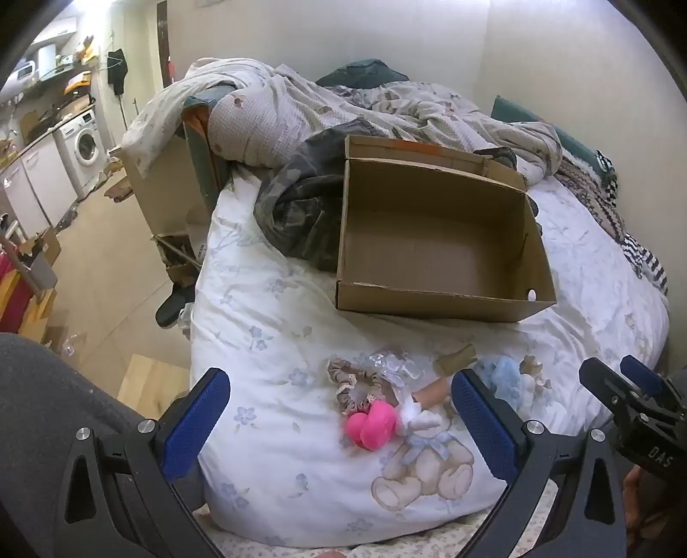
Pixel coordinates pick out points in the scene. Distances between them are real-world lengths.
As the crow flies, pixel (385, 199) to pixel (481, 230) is 18.3 centimetres.
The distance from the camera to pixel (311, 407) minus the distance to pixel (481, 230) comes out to -15.1 centimetres.
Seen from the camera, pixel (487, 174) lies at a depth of 44.3 centimetres.
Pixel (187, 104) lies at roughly 36.4 centimetres from the camera.
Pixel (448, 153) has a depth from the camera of 45.3 centimetres.
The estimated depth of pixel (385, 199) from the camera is 38.5 centimetres.
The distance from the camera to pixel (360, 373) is 26.9 centimetres.
